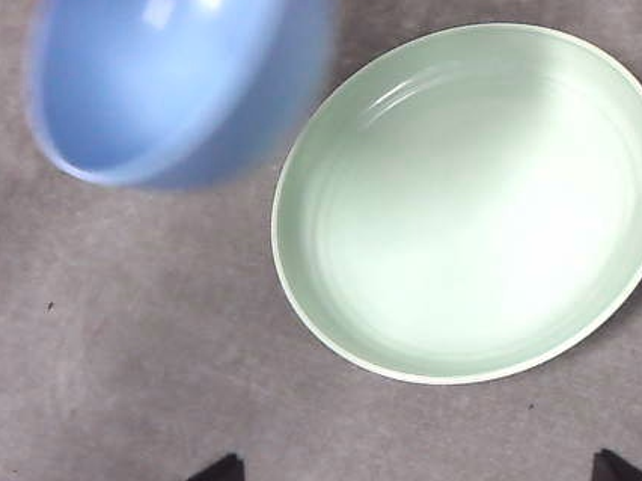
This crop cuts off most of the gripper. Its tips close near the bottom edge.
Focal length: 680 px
Does the green plate located at (473, 201) lie on the left-hand or right-hand side of the gripper? right
What's the approach-axis offset to the green plate located at (473, 201) from the fingertips (millimeters)? Digits only. 245
